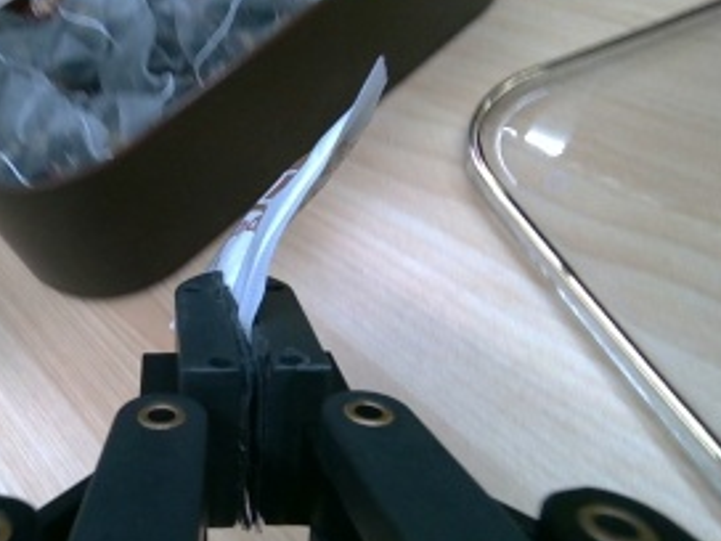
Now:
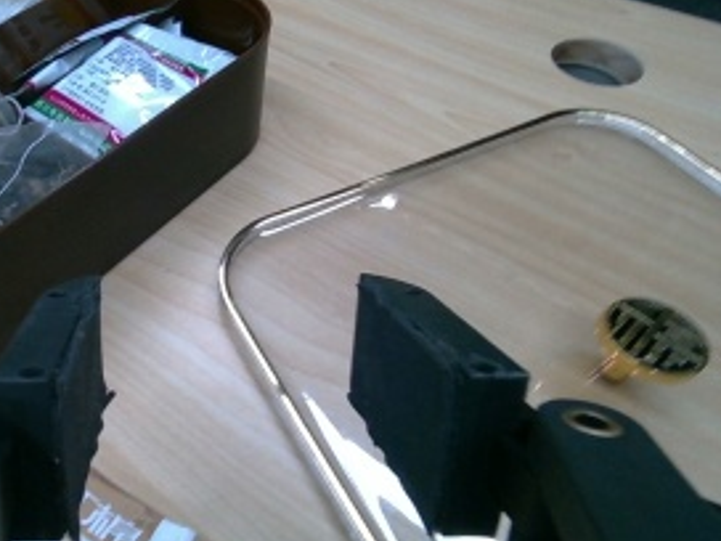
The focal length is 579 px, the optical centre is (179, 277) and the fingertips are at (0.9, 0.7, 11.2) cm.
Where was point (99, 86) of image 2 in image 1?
out of view
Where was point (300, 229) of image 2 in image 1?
[573, 86]
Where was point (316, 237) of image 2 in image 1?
[597, 95]
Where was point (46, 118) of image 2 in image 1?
out of view
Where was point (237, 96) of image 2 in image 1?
out of view
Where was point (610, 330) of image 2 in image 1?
out of view
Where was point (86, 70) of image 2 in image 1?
out of view
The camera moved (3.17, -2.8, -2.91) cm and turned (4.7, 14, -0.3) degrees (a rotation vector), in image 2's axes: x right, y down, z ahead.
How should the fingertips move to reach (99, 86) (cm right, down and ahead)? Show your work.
Same point in image 1: out of view, so can't triangulate
Depth by eye ≈ 26.2 cm
Right of the camera = (x − centre x) × depth / focal length = (99 − 179) × 26.2 / 579 = -3.6 cm
Down from the camera = (y − centre y) × depth / focal length = (86 − 277) × 26.2 / 579 = -8.6 cm
From the fingertips = (right, down, depth) − fingertips = (-3.6, -8.6, 26.2) − (0.9, 0.7, 11.2) = (-4.5, -9.3, 15.0) cm
Would the fingertips close on that exact spot? no
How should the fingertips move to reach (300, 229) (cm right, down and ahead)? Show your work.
Same point in image 1: (573, 86)
Lens distortion: small
Corrected for the turn = (573, 86) rotated by (-4.7, -14, 0.3) degrees = (387, 158)
Shift in x = 387 − 300 = 87 px
Pixels from centre = 387 − 179 = 208 px
Depth = (focal length × move right − pixels from centre × move ahead) / shift = (579 × 3.17 − 208 × (-2.91)) / 87 = (1835.43 − (-605.28)) / 87 = 2440.71 / 87 = 28.1 cm
Right of the camera = (x − centre x) × depth / focal length = (300 − 179) × 28.1 / 579 = 5.9 cm
Down from the camera = (y − centre y) × depth / focal length = (229 − 277) × 28.1 / 579 = -2.3 cm
From the fingertips = (right, down, depth) − fingertips = (5.9, -2.3, 28.1) − (0.9, 0.7, 11.2) = (5.0, -3.0, 16.9) cm
Would the fingertips close on that exact spot? no
